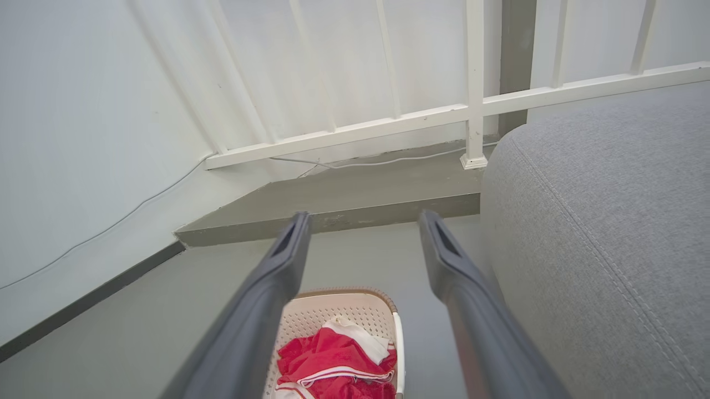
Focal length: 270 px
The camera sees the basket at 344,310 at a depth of 19.8 in.
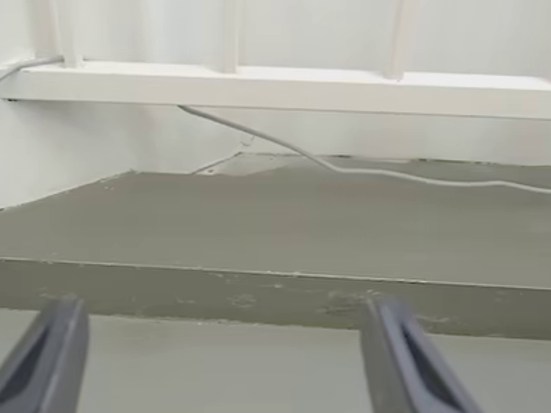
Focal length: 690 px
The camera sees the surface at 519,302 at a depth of 31.8 in.
